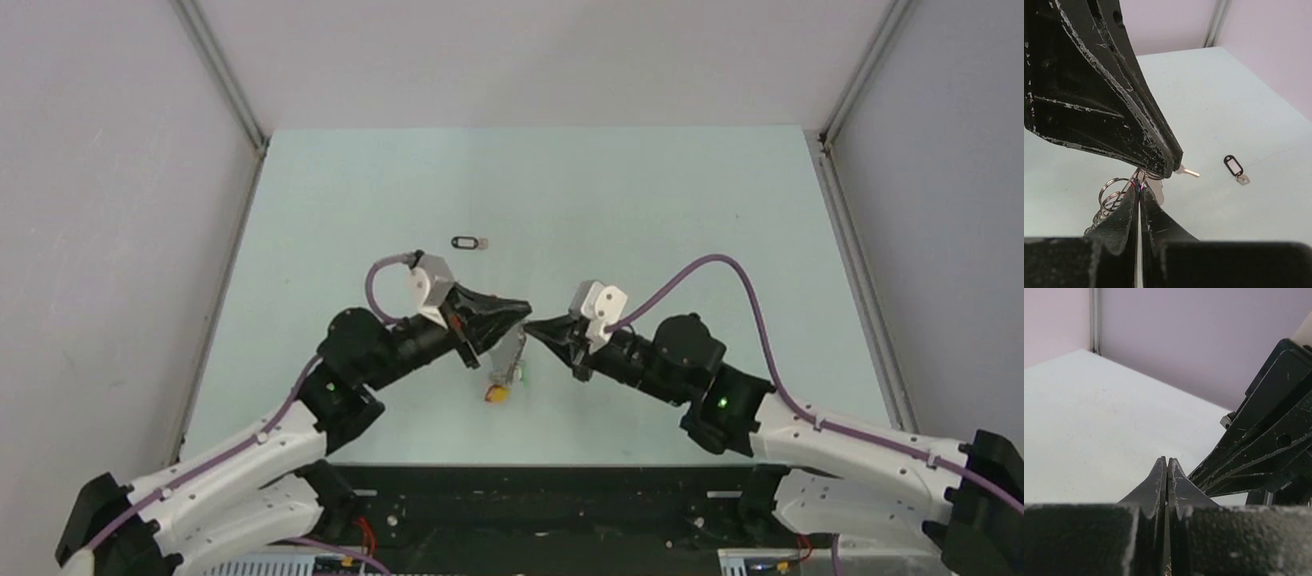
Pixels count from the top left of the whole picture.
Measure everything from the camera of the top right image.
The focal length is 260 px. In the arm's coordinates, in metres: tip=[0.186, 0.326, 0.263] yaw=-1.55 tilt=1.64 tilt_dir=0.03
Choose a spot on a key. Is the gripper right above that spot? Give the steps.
Key: pixel (1191, 172)
Spot straight below the gripper: (1139, 193)
Gap right in the image ≈ 0.123 m
Gap up in the image ≈ 0.230 m
Image right, in the arm's axes = (cos(yaw), sin(yaw)) = (cos(-1.55), sin(-1.55)) = (0.021, -1.000)
Image up, in the arm's axes = (-sin(yaw), cos(yaw)) = (1.000, 0.021)
Move = gap right × image right + gap up × image up = 0.123 × (0.021, -1.000) + 0.230 × (1.000, 0.021) = (0.233, -0.118) m
Target = tip + move = (0.186, 0.326) + (0.233, -0.118) = (0.419, 0.208) m
Length of the move = √(0.233² + (-0.118)²) = 0.261 m
Lined up (within 0.02 m)? 0.261 ≥ 0.02, so no
